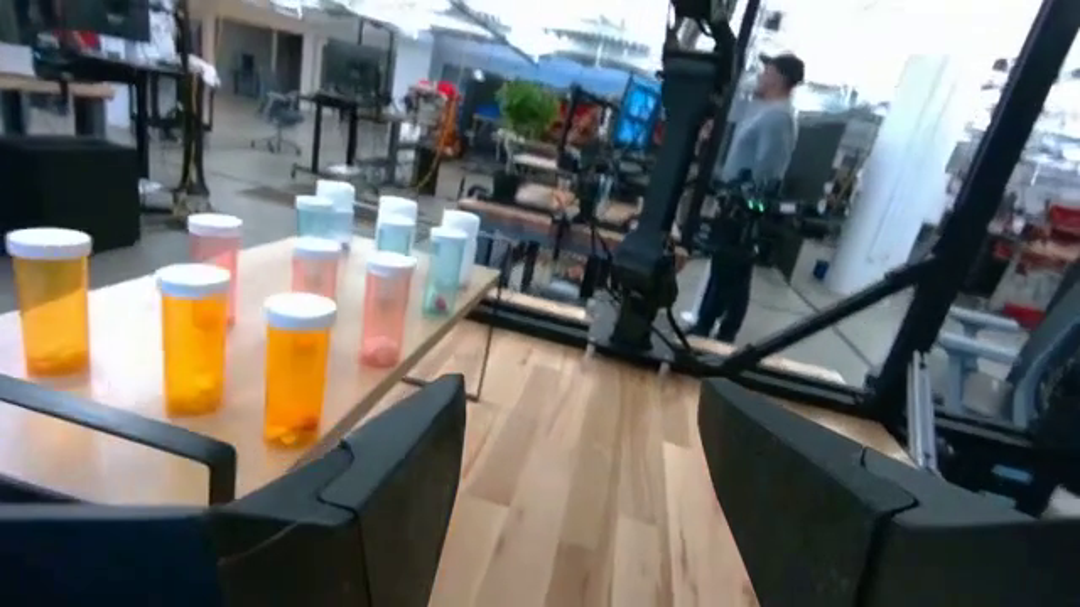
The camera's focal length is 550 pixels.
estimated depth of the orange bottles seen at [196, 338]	22.5 centimetres
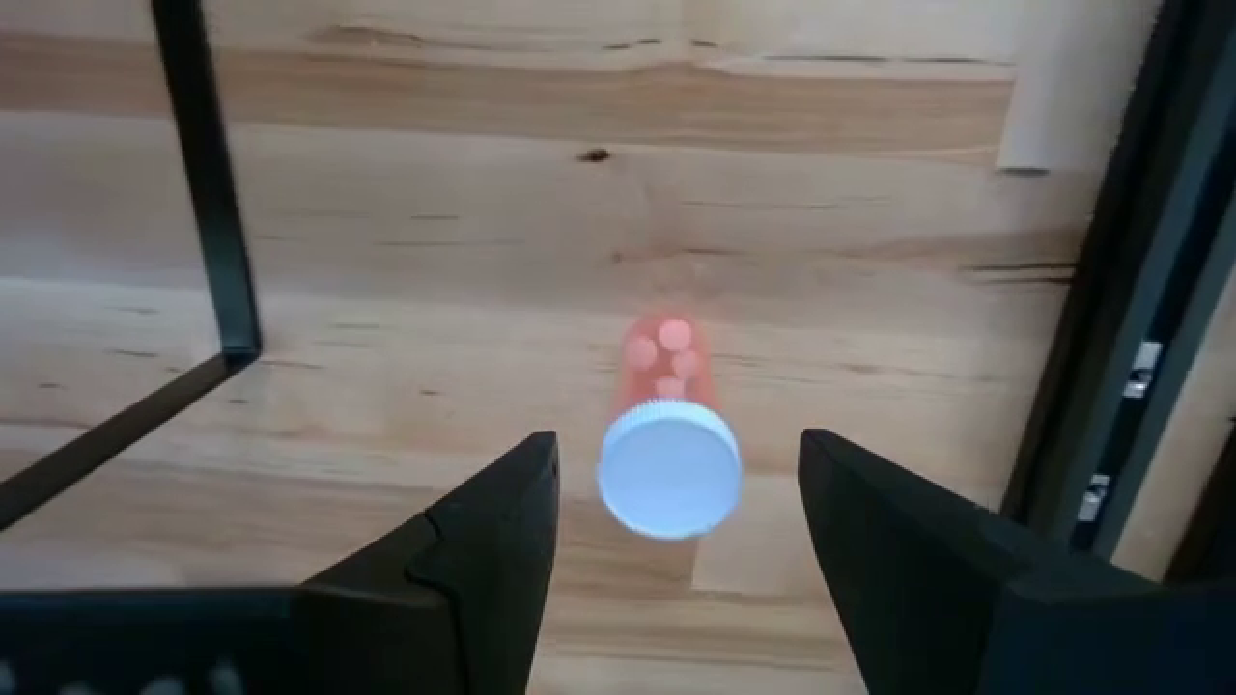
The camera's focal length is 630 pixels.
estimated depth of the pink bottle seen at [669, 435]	11.2 centimetres
